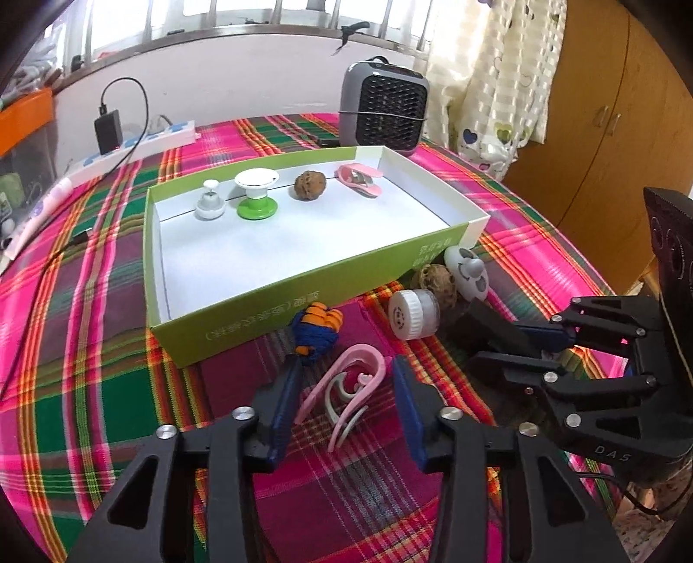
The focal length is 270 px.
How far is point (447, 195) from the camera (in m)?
0.22
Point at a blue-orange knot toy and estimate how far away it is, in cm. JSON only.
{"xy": [316, 329], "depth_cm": 12.5}
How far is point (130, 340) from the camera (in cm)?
11.5
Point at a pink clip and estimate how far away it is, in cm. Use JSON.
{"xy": [360, 178], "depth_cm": 23.6}
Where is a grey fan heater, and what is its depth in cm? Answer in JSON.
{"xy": [383, 113], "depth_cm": 26.8}
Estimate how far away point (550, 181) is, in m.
0.73
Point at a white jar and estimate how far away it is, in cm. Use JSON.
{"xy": [412, 314], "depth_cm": 12.8}
